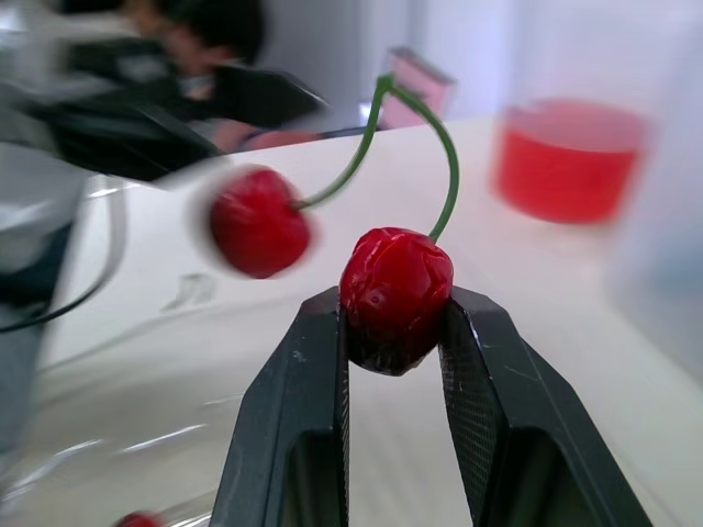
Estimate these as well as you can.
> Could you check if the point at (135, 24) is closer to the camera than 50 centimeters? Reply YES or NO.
YES
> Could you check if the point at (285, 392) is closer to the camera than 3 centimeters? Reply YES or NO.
NO
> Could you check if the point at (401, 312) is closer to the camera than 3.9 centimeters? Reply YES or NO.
NO
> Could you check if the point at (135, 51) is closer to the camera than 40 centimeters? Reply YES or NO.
YES
